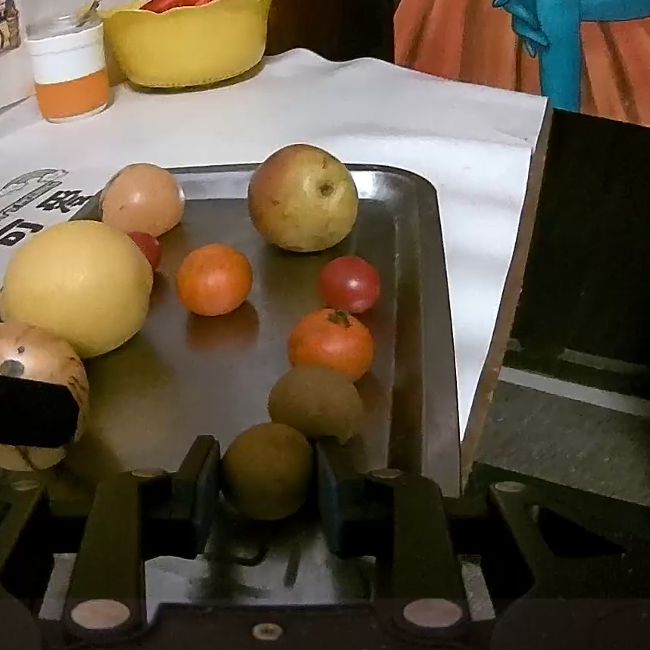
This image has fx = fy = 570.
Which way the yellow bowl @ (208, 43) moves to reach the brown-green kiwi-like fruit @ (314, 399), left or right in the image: right.
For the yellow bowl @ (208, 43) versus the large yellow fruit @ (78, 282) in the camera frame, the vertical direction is up.
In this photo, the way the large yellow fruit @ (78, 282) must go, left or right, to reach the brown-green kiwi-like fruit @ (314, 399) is right.
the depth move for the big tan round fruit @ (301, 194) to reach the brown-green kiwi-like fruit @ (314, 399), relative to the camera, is closer
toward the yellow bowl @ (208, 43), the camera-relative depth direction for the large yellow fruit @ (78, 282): farther
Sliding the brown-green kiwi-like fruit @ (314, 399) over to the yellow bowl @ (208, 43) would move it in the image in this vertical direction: up.
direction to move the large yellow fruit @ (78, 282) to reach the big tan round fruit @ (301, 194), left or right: right
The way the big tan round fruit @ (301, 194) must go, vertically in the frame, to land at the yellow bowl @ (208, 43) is up.
